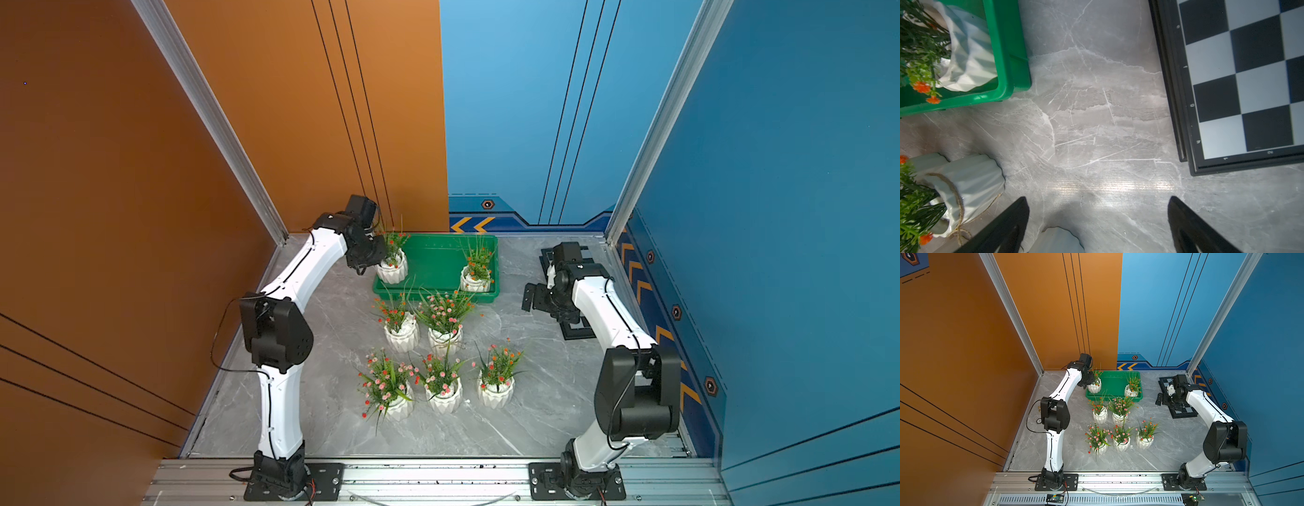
In the left-right direction, the black-framed chessboard near <1250, 76> is displaced from the claw by 13.6cm right.
The gripper's remaining advance to be level with the black-framed chessboard near <1250, 76> is 7.0cm.
According to the wrist camera, the black-framed chessboard near <1250, 76> sits relative to the claw's center line at 6.7cm up.
